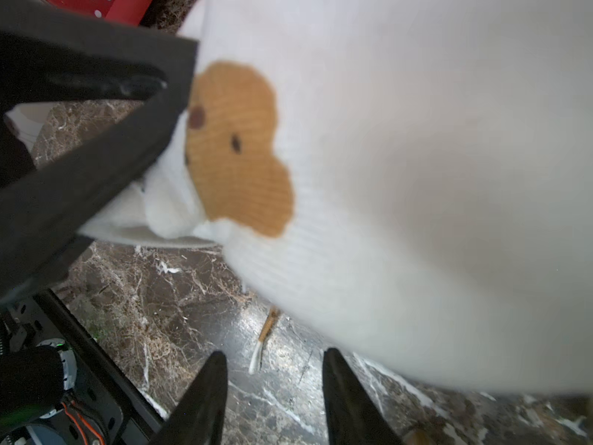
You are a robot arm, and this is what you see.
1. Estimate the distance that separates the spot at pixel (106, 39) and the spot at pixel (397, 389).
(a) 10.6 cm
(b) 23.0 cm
b
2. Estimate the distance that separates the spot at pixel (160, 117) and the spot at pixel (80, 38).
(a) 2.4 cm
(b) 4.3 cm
a
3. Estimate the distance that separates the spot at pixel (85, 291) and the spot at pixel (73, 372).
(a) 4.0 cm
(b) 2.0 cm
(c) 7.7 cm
c
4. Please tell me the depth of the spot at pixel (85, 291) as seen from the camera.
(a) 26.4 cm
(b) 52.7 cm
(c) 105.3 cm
a
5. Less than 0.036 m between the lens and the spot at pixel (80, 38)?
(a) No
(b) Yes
a
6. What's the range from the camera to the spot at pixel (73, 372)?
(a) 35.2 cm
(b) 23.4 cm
b
